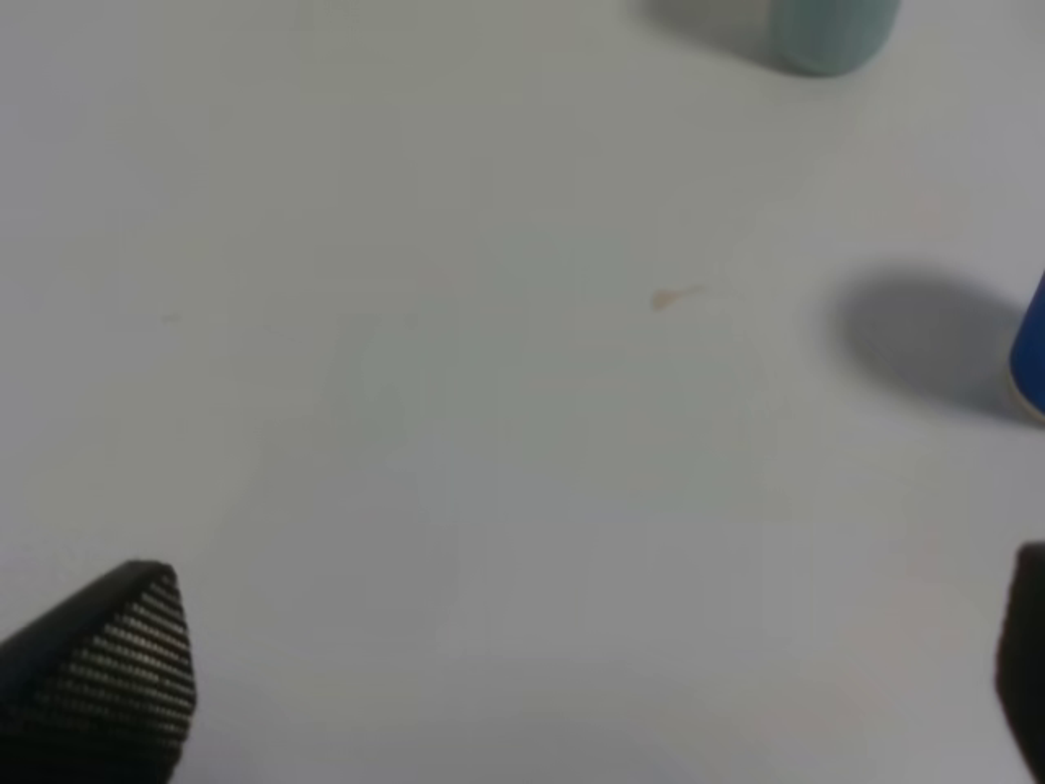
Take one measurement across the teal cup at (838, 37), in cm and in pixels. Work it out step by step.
Real size ≈ 5.6 cm
Endpoints: (771, 37), (887, 37)
Apparent size = 887 − 771 = 116 px
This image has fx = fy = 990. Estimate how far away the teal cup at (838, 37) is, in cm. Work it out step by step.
Distance = focal length × real size / apparent size = 990 × 5.6 / 116 = 47.8 cm
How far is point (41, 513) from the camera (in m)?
0.390
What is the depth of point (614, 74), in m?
0.537
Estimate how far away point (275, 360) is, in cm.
43.3
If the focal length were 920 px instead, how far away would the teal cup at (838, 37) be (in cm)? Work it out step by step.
Distance = focal length × real size / apparent size = 920 × 5.6 / 116 = 44.4 cm
